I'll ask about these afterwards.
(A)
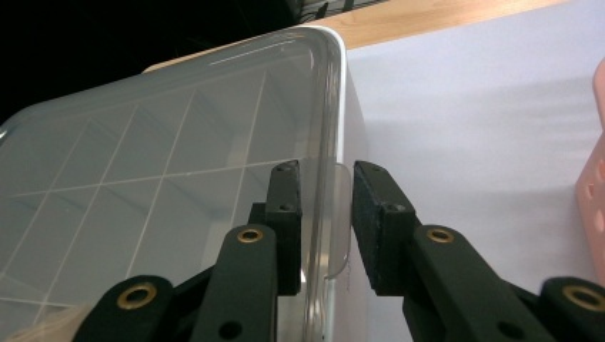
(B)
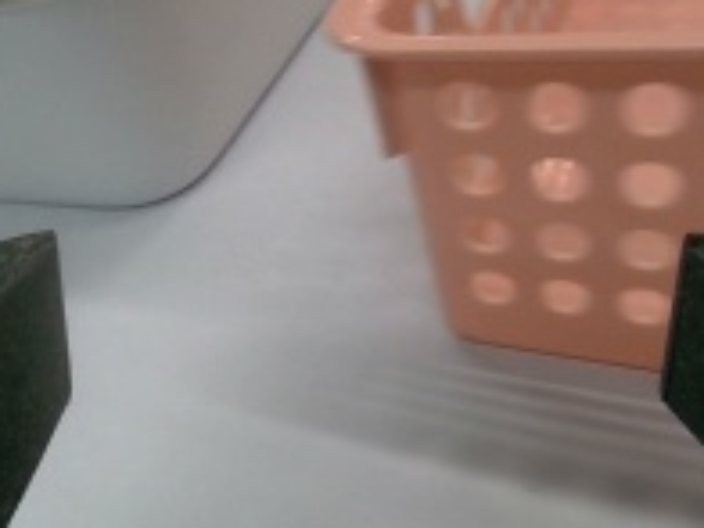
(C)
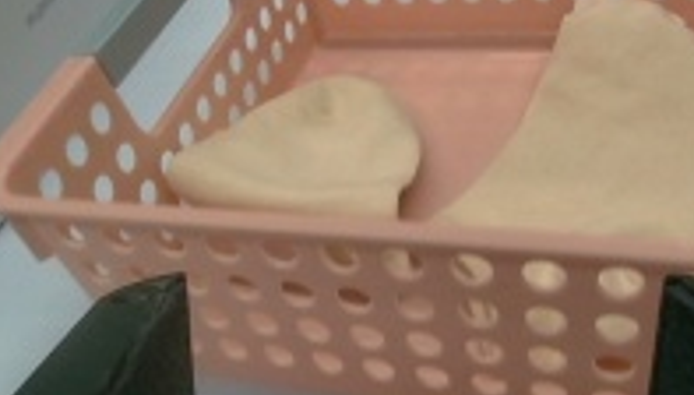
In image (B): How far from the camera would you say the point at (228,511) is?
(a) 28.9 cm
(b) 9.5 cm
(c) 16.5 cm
c
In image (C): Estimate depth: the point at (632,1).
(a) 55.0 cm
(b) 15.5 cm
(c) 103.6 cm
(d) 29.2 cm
d
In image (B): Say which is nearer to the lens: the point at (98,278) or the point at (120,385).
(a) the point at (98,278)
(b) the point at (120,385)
b
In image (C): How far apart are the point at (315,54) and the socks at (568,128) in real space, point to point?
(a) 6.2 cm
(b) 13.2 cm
b
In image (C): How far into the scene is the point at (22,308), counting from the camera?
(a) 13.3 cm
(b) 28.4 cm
b
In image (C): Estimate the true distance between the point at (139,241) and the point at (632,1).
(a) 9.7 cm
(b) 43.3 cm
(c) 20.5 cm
c
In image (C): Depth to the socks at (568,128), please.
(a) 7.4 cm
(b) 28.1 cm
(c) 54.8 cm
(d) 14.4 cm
b
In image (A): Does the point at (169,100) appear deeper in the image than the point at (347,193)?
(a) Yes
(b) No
a
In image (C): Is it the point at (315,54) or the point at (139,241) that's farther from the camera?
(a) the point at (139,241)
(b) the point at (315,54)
b
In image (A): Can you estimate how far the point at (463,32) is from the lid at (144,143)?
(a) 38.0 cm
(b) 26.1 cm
b
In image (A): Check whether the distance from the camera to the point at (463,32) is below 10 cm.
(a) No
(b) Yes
a
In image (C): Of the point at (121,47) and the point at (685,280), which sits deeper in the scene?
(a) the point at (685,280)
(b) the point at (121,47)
b
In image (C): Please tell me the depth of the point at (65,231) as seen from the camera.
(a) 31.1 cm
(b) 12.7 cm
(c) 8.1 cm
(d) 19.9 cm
d
